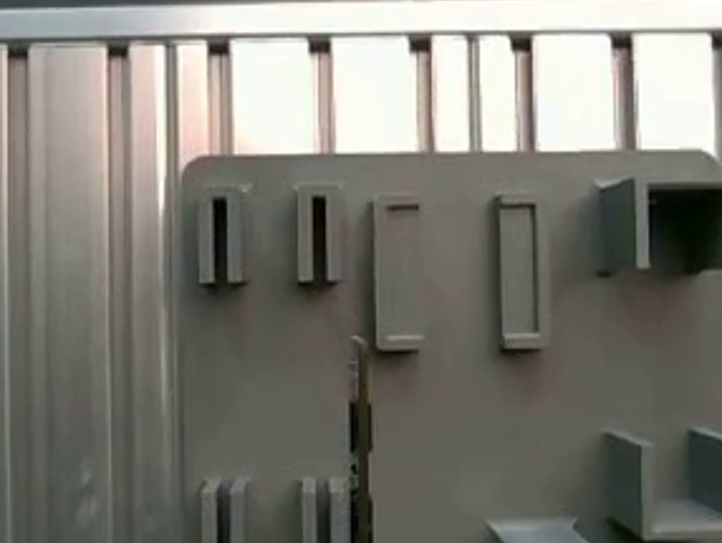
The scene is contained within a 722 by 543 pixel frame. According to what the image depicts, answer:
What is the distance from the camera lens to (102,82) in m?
0.39

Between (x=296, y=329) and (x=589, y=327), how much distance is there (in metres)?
0.11

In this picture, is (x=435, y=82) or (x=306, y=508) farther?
(x=435, y=82)

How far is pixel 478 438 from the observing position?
384 millimetres

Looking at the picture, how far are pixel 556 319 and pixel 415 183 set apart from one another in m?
0.07

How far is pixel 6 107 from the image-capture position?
1.263 feet

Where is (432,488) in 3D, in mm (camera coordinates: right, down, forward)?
(27, 83, 383)

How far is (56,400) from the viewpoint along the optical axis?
380mm

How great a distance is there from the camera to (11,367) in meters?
0.38

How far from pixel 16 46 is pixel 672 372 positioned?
28.5 centimetres

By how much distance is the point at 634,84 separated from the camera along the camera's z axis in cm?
40.0

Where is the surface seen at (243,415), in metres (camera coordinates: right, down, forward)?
(-0.045, 0.055, 0.380)

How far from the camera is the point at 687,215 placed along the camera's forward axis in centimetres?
38.8

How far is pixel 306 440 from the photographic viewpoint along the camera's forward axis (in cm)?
38.1

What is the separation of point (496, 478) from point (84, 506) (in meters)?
0.16

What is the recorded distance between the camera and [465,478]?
384 mm

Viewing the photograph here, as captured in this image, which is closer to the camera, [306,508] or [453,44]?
[306,508]

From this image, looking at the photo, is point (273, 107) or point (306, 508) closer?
point (306, 508)

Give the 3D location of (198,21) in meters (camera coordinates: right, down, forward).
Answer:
(-0.064, -0.098, 0.390)

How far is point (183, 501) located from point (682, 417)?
0.634ft

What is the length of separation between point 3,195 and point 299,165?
116mm
